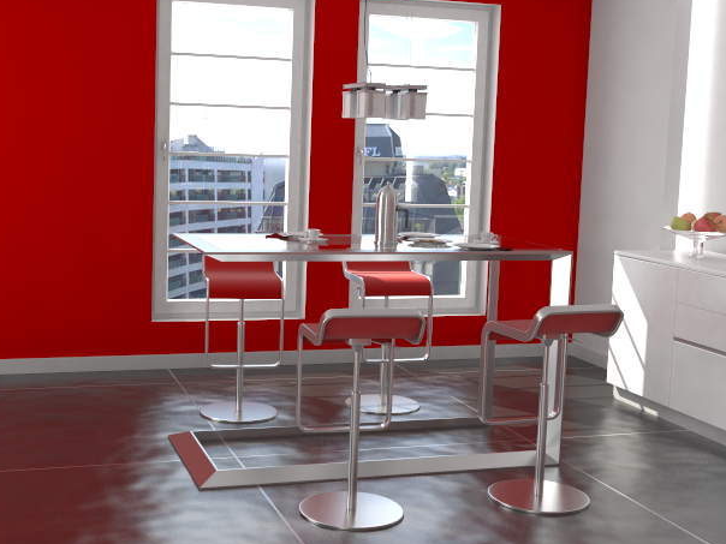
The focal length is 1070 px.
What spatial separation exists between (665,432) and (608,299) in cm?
168

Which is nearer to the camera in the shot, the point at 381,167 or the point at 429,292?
the point at 429,292

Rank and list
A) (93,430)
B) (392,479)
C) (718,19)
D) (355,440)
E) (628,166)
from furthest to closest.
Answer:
(628,166)
(718,19)
(93,430)
(392,479)
(355,440)

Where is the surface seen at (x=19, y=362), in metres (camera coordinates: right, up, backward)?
(-2.07, -0.54, -6.35)

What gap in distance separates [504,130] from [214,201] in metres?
2.03

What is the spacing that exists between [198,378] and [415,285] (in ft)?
5.09

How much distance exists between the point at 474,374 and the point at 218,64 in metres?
2.56

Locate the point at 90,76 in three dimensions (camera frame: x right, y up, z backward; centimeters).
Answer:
(-163, 117, -630)

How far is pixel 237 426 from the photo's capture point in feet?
17.8

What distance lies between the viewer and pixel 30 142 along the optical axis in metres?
6.23

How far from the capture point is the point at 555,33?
24.0 ft

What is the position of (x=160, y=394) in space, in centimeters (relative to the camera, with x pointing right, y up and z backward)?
(-115, -70, -602)

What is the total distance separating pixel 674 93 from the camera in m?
6.57

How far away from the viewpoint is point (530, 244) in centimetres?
518

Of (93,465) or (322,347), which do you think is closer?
(93,465)

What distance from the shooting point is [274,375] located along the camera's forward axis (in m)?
6.62

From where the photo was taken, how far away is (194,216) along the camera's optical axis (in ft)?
22.1

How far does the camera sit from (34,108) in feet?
20.4

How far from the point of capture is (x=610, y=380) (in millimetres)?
6365

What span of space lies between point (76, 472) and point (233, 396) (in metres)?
1.54

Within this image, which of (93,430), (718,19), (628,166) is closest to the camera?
(93,430)

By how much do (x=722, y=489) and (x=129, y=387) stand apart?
3255 millimetres

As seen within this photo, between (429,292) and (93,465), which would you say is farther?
(429,292)
